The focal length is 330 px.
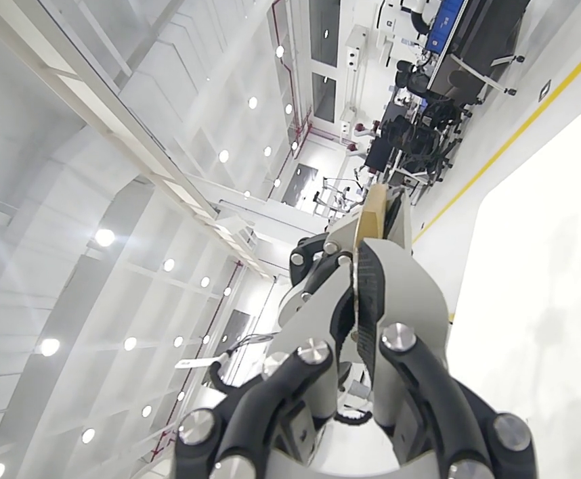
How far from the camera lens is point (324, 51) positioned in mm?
6952

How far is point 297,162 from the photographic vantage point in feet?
26.772

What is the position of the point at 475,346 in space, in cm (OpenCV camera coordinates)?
(28.3, 16.1, 44.6)

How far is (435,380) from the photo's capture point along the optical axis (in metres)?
0.077

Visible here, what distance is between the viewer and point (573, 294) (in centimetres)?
29.0

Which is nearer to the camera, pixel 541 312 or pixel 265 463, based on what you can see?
pixel 265 463

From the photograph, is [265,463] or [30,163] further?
[30,163]

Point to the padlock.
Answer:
[374,213]

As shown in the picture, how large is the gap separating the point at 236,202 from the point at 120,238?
1.840 m

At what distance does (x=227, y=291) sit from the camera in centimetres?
782.7

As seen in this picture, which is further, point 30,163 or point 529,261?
point 30,163

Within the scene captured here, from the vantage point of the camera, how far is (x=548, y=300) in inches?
12.81

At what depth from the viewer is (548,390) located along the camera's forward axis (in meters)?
0.275

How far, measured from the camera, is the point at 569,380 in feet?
0.840

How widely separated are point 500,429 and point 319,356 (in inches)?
1.96

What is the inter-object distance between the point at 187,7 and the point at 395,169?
3.616m

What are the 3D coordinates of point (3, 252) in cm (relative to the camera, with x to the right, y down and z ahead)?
(-284.2, 12.0, 348.0)

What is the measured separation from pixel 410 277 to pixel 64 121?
498.7 cm

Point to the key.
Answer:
[353, 291]
